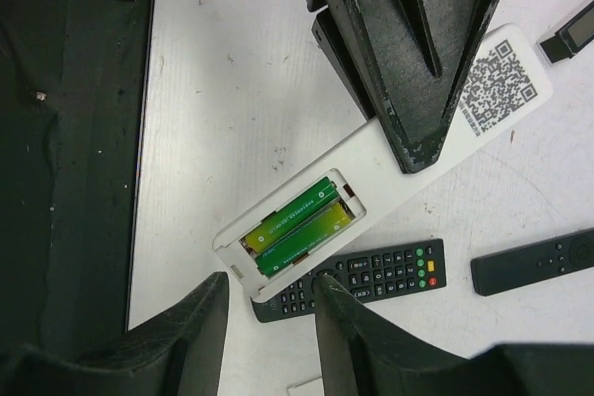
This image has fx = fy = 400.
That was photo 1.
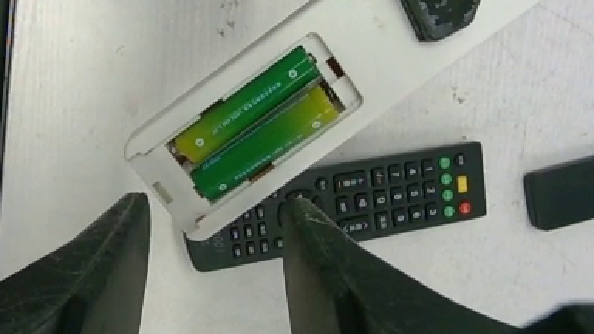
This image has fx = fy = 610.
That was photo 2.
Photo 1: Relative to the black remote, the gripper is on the left.
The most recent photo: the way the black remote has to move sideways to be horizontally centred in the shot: left.
